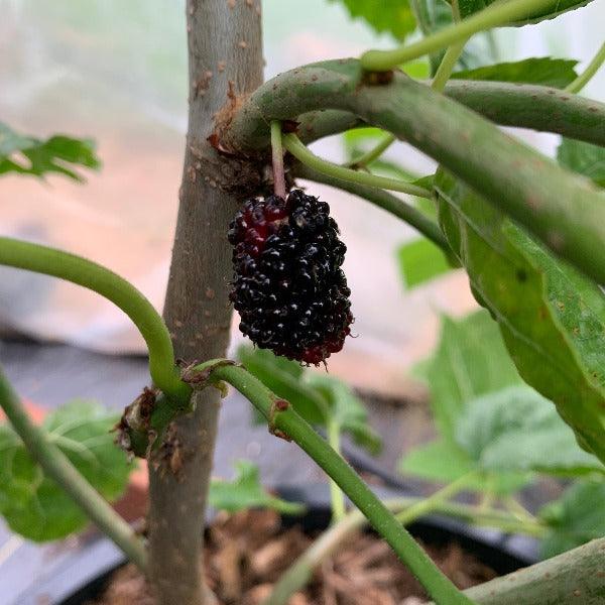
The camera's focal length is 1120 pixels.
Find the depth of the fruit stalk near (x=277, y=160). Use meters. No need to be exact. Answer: Looks like 0.17 meters.
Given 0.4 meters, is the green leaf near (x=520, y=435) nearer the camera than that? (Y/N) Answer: Y.
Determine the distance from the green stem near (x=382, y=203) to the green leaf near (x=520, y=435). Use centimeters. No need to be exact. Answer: About 15 centimeters apart.
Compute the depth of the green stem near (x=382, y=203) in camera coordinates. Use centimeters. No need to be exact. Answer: Looks like 21 centimeters.
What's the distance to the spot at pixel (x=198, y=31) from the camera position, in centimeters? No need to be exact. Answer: It's 19 centimeters away.
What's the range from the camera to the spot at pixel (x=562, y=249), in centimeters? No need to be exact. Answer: Looks like 13 centimeters.
